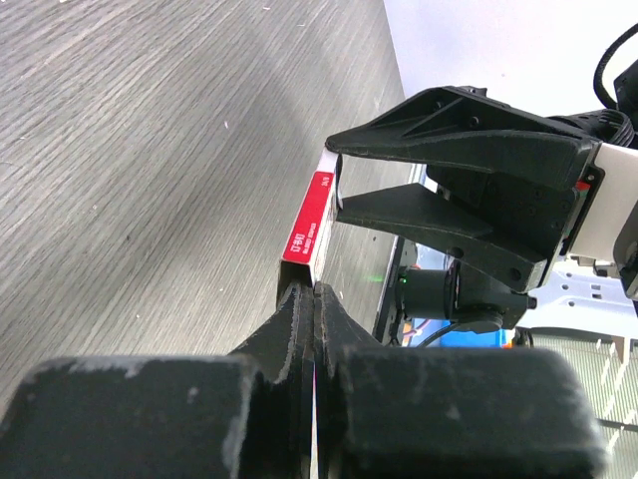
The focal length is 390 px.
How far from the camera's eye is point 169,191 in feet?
0.598

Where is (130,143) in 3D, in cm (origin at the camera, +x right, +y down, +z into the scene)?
(-8.0, -4.1, 16.4)

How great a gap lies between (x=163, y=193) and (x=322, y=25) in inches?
9.12

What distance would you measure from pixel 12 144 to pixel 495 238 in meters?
0.217

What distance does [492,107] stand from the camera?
20.1 cm

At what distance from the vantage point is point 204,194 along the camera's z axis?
0.666 ft

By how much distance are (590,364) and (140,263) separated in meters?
4.470

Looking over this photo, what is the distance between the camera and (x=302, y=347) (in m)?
0.083

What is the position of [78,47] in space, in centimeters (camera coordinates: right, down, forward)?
(-9.0, -7.2, 14.4)

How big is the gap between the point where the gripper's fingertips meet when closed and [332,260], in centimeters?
19.2

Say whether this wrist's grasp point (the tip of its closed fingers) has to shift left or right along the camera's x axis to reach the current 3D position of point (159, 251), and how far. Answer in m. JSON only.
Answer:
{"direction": "left", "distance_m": 0.070}

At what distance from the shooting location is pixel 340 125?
14.14 inches

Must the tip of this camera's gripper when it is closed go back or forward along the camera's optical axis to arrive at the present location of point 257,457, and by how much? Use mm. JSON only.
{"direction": "back", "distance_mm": 111}

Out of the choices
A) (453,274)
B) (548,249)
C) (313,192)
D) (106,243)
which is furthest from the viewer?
(453,274)

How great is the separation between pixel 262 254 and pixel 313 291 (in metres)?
0.125

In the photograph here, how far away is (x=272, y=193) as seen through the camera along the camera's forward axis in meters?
0.260

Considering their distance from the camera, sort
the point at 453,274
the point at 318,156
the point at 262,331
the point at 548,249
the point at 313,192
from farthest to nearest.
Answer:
the point at 453,274 → the point at 318,156 → the point at 548,249 → the point at 313,192 → the point at 262,331

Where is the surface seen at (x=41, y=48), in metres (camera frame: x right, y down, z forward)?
(-0.096, -0.066, 0.133)

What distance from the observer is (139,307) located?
16.7 cm

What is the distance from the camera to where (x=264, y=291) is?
0.821ft

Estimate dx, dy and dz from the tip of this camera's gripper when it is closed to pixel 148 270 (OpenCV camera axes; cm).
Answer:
(-7.2, -0.5, 2.2)

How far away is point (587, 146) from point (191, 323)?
0.197m

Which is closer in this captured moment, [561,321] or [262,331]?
[262,331]

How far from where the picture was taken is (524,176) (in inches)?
7.20

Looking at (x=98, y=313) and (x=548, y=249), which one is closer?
(x=98, y=313)

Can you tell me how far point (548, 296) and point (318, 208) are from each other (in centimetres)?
34.8
